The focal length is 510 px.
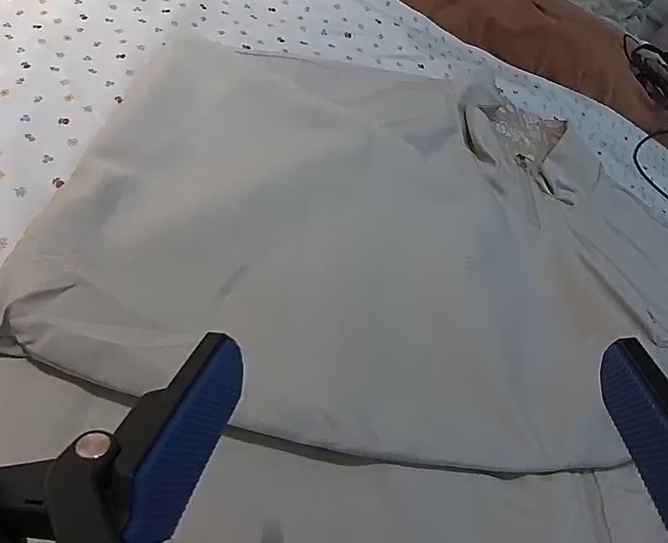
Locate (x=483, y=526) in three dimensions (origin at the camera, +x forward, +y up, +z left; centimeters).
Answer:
(22.4, -12.9, -6.8)

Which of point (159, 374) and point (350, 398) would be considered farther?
point (350, 398)

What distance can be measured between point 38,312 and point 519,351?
0.268 metres

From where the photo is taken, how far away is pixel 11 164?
0.242m

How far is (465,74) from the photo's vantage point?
46.5 cm

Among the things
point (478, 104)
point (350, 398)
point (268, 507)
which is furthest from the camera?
point (478, 104)

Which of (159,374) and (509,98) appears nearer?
(159,374)

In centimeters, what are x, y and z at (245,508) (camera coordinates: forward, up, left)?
(19.3, -9.8, 3.9)

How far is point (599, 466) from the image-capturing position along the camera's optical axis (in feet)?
0.844

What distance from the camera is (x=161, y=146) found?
0.287m

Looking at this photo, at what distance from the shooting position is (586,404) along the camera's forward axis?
288 mm

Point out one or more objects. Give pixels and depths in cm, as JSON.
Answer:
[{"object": "large beige collared garment", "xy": [354, 256], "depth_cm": 30.0}]

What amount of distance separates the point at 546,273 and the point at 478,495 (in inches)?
7.55

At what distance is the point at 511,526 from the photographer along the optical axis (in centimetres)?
22.7

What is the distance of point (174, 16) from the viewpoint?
1.253 feet

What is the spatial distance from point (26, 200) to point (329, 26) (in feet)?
1.126

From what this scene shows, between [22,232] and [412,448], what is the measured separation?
0.220 metres

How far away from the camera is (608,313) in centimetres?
35.4
